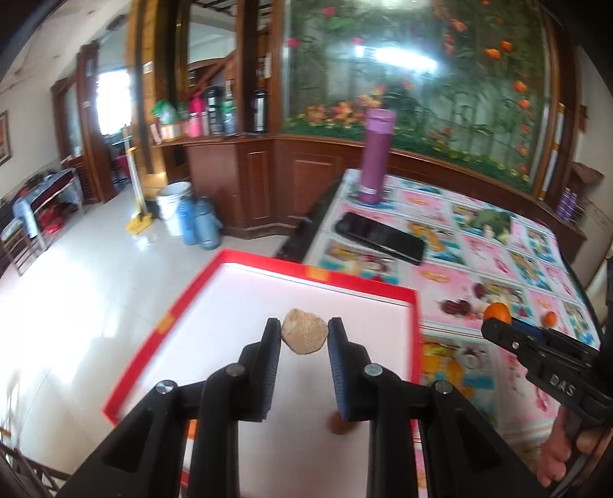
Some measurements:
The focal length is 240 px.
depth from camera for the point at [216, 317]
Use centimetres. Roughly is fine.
25
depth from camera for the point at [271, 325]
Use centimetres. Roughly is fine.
11
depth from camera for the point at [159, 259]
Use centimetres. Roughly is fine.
150
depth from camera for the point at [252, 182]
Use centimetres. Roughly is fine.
145
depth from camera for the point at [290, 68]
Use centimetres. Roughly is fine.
106
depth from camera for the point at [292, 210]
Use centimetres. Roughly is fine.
161
